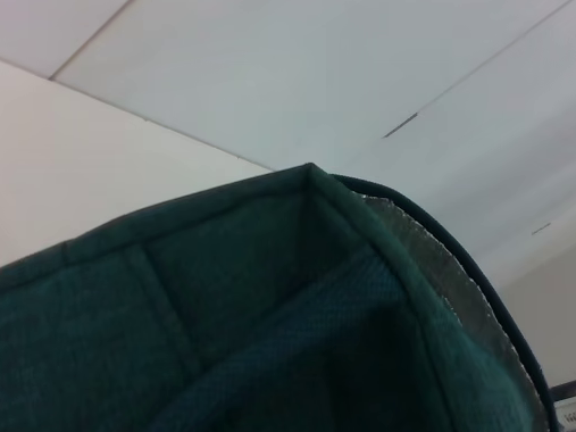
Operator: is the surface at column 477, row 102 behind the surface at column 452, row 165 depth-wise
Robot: Nope
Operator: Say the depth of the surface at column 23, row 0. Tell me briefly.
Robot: The surface at column 23, row 0 has a depth from the camera of 429mm.
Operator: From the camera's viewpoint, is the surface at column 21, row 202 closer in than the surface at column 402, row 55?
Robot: Yep
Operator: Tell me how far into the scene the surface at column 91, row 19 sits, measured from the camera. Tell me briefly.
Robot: The camera is separated from the surface at column 91, row 19 by 461mm.
